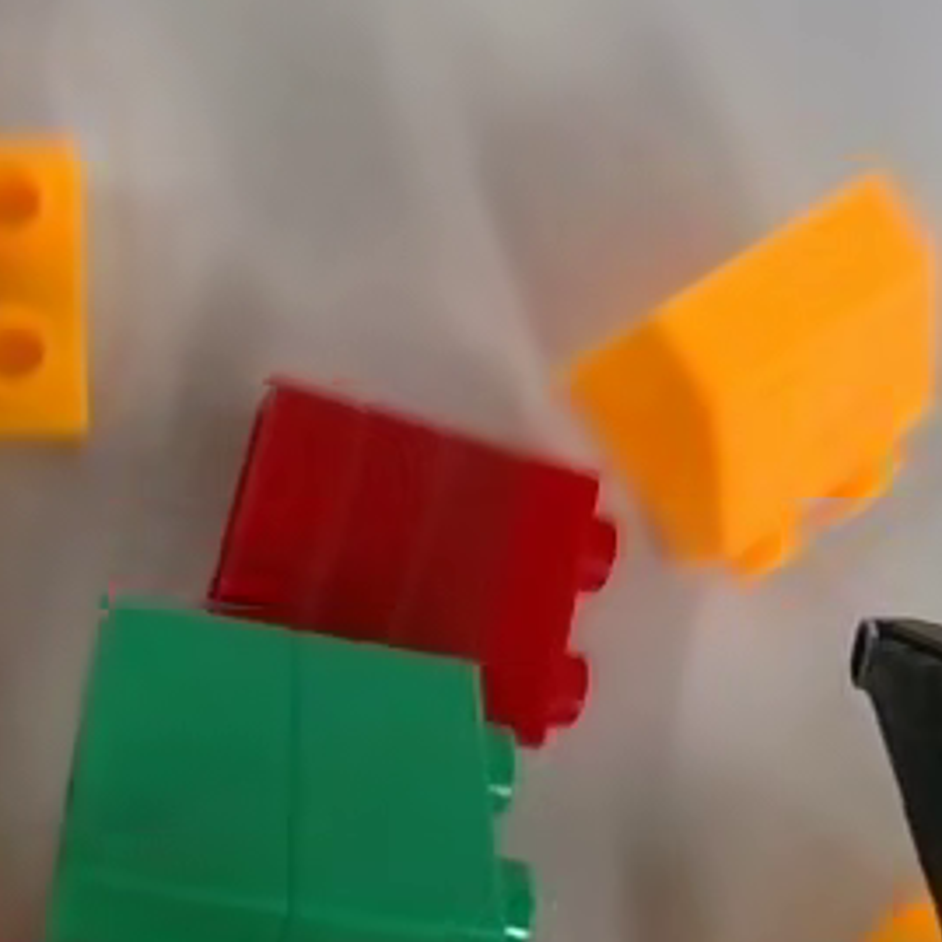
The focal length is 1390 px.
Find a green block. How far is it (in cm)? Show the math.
Location: (288, 796)
Opposite edges: (69, 810), (530, 896)
Size in pixels = √((530 − 69)² + (896 − 810)²) = 469 px
Physical size ≈ 3.7 cm
Depth = focal length × physical size ÷ size in pixels = 1390 × 3.7 ÷ 469 = 11.0 cm
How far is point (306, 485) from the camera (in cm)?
12.6
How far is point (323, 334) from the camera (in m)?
0.141
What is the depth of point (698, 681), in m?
0.145
